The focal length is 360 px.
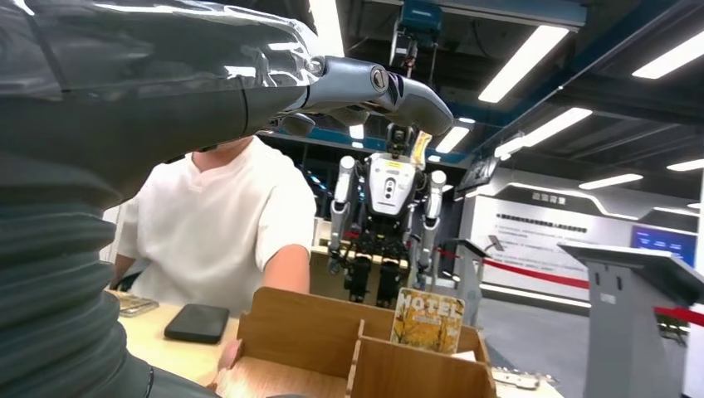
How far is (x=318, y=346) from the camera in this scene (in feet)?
1.00

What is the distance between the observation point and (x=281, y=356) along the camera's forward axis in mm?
307

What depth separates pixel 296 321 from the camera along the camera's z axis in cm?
30.6

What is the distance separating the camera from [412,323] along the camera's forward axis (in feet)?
0.96

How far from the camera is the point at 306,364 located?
30.7 centimetres

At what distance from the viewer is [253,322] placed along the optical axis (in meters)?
0.31
